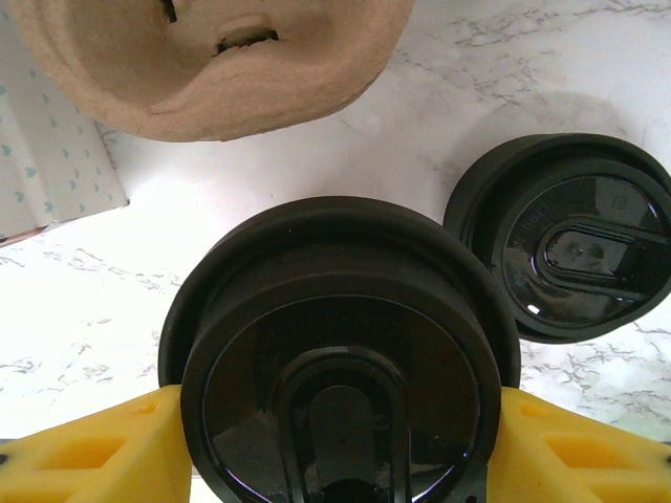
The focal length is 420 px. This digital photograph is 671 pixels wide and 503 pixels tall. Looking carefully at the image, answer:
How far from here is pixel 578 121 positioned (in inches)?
7.54

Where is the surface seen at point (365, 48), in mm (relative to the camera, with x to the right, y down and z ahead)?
(8, -54, 108)

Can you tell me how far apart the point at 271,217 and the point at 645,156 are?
15.0 centimetres

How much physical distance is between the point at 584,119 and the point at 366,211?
0.527ft

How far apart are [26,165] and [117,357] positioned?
0.390 feet

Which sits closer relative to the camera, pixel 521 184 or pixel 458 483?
pixel 458 483

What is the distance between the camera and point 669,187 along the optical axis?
0.157m

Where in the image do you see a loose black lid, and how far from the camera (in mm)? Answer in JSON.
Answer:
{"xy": [565, 235], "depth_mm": 159}

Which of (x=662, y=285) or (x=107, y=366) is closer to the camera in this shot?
(x=662, y=285)

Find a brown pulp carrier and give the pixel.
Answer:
[209,63]

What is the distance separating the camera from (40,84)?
15.1 centimetres

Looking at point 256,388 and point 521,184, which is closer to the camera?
point 256,388

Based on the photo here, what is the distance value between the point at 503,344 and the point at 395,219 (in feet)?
0.130

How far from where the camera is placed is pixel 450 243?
0.294 feet

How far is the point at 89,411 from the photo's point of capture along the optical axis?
22.5 cm

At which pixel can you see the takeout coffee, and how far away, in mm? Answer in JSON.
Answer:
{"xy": [341, 345], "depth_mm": 79}

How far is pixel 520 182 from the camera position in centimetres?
15.7

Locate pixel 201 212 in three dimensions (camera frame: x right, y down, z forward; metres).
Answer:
(-0.064, -0.020, 0.199)

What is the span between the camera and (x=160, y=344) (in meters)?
0.096

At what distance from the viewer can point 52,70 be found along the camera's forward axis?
0.108 m
